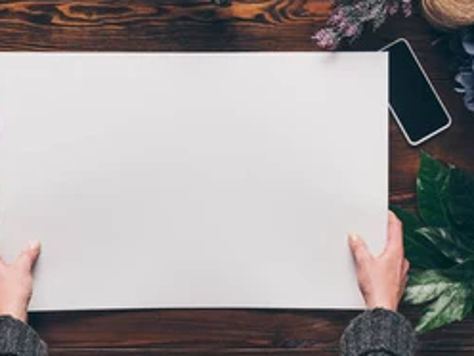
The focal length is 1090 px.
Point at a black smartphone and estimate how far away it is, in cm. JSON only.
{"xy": [413, 96], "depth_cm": 139.1}
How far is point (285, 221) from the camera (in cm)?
139.0
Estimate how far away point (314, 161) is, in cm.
138.6
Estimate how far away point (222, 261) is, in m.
1.397
